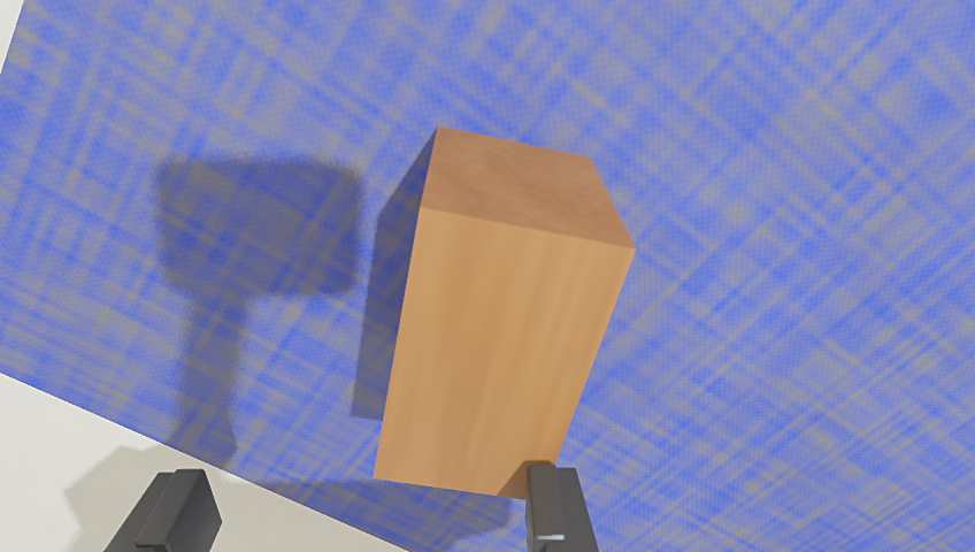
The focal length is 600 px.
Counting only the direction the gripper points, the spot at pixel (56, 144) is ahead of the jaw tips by 5.7 centimeters.
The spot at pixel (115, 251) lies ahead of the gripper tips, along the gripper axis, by 5.7 centimeters.
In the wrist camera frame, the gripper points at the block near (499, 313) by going up.
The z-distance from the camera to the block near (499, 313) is 12.0 centimeters.
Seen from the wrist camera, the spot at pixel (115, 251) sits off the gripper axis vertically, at 3.6 centimeters up.
